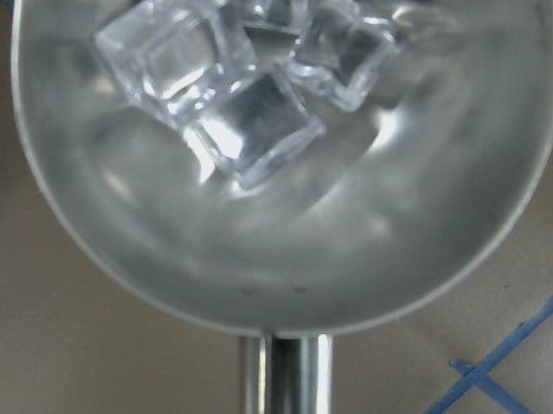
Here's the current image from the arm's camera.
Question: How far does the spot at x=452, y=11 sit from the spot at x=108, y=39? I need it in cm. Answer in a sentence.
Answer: The distance from the spot at x=108, y=39 to the spot at x=452, y=11 is 7.6 centimetres.

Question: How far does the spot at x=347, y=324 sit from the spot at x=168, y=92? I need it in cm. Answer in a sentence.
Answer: The distance from the spot at x=168, y=92 to the spot at x=347, y=324 is 6.4 centimetres.

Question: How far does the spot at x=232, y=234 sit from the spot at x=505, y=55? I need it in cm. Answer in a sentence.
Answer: The distance from the spot at x=505, y=55 to the spot at x=232, y=234 is 6.7 centimetres.

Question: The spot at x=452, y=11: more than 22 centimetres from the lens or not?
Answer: No

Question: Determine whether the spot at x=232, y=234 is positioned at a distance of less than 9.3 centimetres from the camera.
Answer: No

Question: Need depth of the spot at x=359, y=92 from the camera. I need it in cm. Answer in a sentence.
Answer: The spot at x=359, y=92 lies at roughly 14.1 centimetres from the camera.

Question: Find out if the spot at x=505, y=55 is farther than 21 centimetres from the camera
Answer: No

